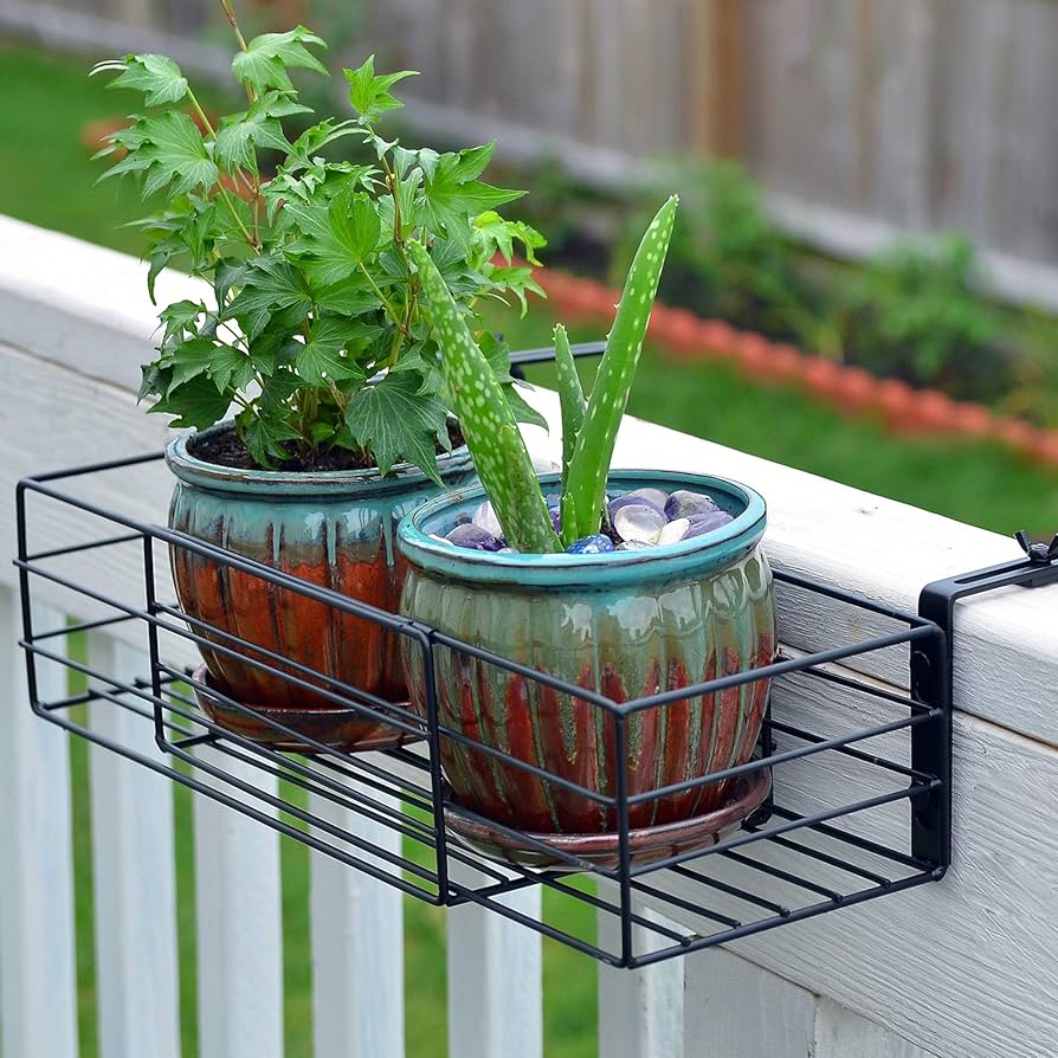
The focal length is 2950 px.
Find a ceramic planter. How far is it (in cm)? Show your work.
Pixel: (593, 652)
Edges: (408, 684), (774, 634)
Size in pixels = √((774 − 408)² + (684 − 634)²) = 369 px
Physical size ≈ 15.1 cm
Distance from the camera = focal length × physical size ÷ size in pixels = 2950 × 15.1 ÷ 369 = 120.7 cm
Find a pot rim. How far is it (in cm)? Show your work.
Pixel: (592, 566)
Edges: (404, 555), (766, 523)
Size in pixels = √((766 − 404)² + (555 − 523)²) = 363 px
Physical size ≈ 14.8 cm
Distance from the camera = focal length × physical size ÷ size in pixels = 2950 × 14.8 ÷ 363 = 120.3 cm
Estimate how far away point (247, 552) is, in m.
1.344
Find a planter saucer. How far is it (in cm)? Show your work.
Pixel: (608, 842)
Edges: (466, 844), (762, 801)
Size in pixels = √((762 − 466)² + (844 − 801)²) = 299 px
Physical size ≈ 12.6 cm
Distance from the camera = focal length × physical size ÷ size in pixels = 2950 × 12.6 ÷ 299 = 124.3 cm
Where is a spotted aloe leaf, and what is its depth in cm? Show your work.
Pixel: (617, 378)
Edges: (574, 536), (673, 195)
Size in pixels = √((673 − 574)² + (536 − 195)²) = 355 px
Physical size ≈ 14.7 cm
Distance from the camera = focal length × physical size ÷ size in pixels = 2950 × 14.7 ÷ 355 = 122.2 cm
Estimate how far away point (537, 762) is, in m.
1.217
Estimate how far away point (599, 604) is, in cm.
119.3
